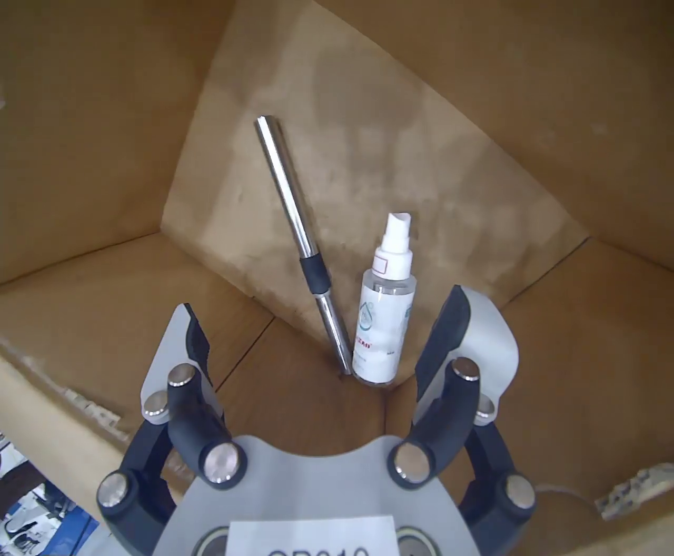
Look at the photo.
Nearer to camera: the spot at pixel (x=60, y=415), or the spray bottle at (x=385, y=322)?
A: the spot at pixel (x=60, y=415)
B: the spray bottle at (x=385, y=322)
A
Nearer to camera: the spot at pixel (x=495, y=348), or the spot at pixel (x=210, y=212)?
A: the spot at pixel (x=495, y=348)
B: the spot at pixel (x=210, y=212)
A
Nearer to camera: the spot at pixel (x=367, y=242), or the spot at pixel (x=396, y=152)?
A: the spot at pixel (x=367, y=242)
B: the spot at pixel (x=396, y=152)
B
